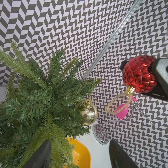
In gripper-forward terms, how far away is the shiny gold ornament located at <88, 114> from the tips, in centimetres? 10.3 centimetres.
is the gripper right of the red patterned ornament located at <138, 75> No
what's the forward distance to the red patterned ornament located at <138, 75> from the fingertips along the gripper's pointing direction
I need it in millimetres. 63 millimetres.
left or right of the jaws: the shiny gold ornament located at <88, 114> It's right for the shiny gold ornament located at <88, 114>.
